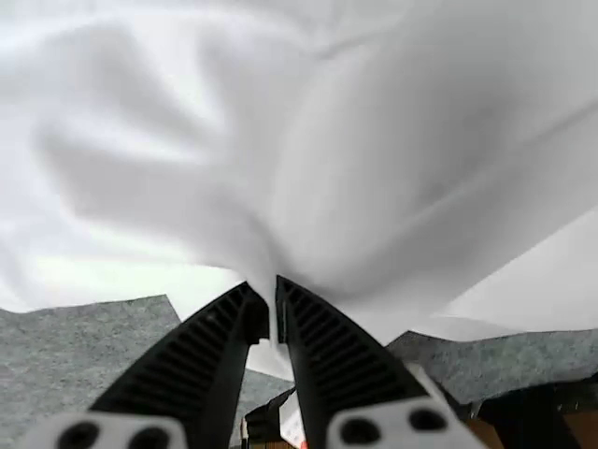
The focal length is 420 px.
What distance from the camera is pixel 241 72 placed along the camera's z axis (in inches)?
5.40

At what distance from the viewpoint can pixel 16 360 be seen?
229 millimetres

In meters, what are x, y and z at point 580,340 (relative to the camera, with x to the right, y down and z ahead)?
(0.181, 0.075, 0.264)

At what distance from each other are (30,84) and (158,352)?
10.0 cm

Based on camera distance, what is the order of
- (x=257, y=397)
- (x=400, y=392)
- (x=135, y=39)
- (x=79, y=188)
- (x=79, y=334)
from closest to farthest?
(x=400, y=392) < (x=135, y=39) < (x=79, y=188) < (x=79, y=334) < (x=257, y=397)

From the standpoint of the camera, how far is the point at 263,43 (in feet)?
0.44

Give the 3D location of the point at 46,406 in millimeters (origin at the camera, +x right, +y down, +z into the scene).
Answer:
(-146, 113, 257)

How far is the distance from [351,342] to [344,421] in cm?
2.9

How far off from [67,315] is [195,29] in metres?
0.16

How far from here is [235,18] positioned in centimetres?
12.8

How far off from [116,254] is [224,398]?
3.57 inches

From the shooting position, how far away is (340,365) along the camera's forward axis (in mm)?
93

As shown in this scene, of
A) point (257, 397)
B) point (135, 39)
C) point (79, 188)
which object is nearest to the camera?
point (135, 39)

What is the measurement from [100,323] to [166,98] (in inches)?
5.26

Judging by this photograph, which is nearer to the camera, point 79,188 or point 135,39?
point 135,39

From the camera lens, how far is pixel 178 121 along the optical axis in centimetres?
14.4

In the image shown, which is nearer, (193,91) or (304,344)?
(304,344)

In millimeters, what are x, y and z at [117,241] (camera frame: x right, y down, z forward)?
(-65, 8, 161)

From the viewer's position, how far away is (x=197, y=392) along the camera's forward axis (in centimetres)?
8.6

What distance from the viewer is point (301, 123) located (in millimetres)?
150

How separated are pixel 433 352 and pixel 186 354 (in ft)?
0.65

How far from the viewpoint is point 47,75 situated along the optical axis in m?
0.14

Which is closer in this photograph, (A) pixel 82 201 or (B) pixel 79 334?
(A) pixel 82 201
